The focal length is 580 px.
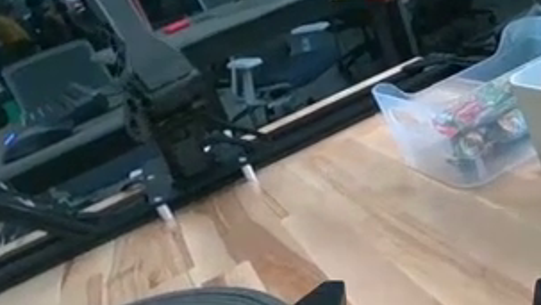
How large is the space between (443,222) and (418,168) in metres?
0.107

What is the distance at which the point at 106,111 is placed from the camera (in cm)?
117.7

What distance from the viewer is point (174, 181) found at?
742 mm

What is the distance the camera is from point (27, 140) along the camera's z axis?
108.4 cm

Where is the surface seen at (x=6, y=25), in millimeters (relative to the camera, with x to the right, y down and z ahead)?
(-1421, -687, 3614)

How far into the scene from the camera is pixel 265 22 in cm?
116.2

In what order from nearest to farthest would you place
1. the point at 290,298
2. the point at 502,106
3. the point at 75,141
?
the point at 290,298, the point at 502,106, the point at 75,141

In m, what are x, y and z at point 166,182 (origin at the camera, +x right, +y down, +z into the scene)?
(-0.122, 0.039, 0.748)

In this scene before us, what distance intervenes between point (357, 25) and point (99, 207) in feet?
9.649

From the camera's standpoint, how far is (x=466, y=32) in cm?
360.8

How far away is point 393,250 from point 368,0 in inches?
86.89

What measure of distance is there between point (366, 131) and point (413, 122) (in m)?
0.204

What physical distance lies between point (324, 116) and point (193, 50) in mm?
412

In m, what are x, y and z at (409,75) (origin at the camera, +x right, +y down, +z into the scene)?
(0.198, -0.109, 0.810)

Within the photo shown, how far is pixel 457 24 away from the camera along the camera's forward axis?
3.579 m

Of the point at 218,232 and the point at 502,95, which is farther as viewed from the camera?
the point at 218,232

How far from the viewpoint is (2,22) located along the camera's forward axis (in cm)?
361.1

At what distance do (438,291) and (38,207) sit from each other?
496 mm

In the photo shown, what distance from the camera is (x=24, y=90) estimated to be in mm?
3195

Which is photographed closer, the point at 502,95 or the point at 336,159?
the point at 502,95

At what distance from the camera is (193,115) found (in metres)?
0.717

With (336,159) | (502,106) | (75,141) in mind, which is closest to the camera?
(502,106)

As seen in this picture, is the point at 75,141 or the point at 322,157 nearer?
the point at 322,157
